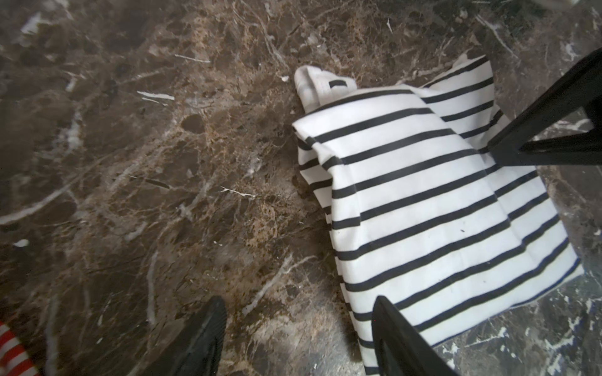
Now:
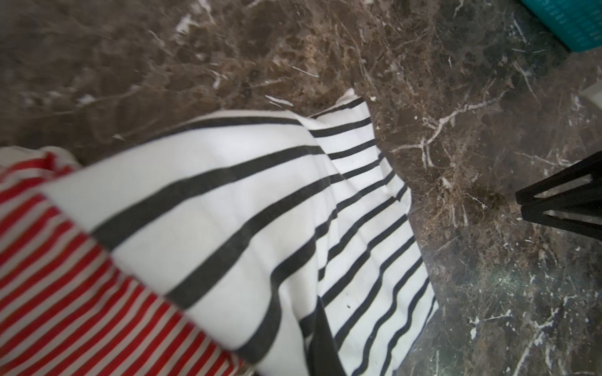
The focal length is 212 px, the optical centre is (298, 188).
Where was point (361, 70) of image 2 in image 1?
[267, 48]
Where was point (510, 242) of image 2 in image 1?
hidden
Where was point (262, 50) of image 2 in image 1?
[135, 41]
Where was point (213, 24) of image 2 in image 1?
[71, 20]
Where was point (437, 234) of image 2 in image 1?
hidden
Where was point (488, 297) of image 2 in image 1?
hidden
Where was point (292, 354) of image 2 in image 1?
moved
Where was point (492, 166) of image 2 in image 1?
hidden
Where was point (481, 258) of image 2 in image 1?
hidden
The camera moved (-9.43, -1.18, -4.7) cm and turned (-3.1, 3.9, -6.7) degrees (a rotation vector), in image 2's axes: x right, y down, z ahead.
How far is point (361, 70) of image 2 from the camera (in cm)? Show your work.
Match in image 1: (267, 48)
Lens distortion: small, but non-square pixels can throw off triangulation
Depth ~ 23.0 cm
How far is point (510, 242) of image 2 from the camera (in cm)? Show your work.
Match in image 1: hidden, so can't triangulate
Depth ~ 25.3 cm
